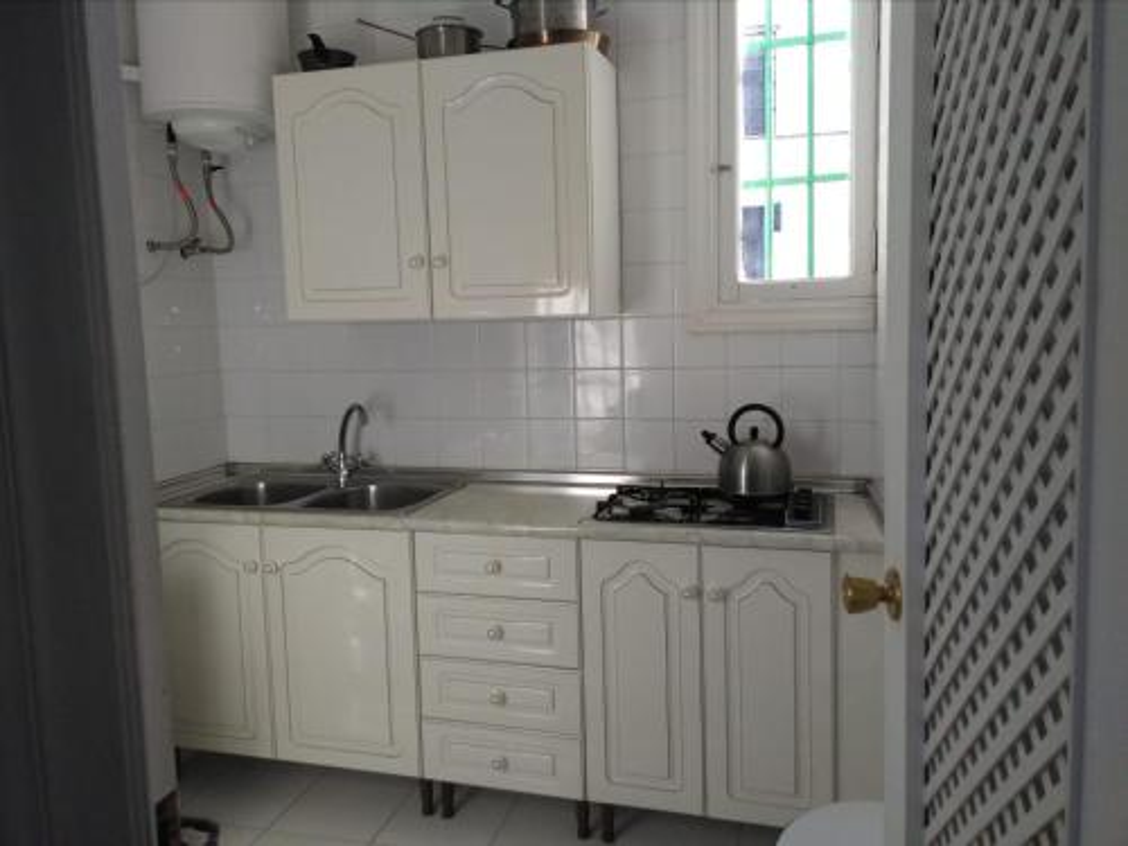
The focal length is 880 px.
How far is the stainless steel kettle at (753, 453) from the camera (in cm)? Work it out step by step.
Endpoints: (746, 403), (746, 499)
Actual span ≈ 24.1 cm
Span in pixels = 499 − 403 = 96 px
Distance from the camera = focal length × actual span / span in pixels = 880 × 24.1 / 96 = 220.9 cm
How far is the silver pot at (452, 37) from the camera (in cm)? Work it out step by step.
Endpoints: (414, 41), (483, 34)
Actual span ≈ 18.2 cm
Span in pixels = √((483 − 414)² + (41 − 34)²) = 69 px
Distance from the camera = focal length × actual span / span in pixels = 880 × 18.2 / 69 = 232.1 cm
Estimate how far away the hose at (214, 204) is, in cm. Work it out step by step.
Endpoints: (211, 153), (208, 254)
Actual span ≈ 32.2 cm
Span in pixels = √((211 − 208)² + (254 − 153)²) = 101 px
Distance from the camera = focal length × actual span / span in pixels = 880 × 32.2 / 101 = 280.6 cm
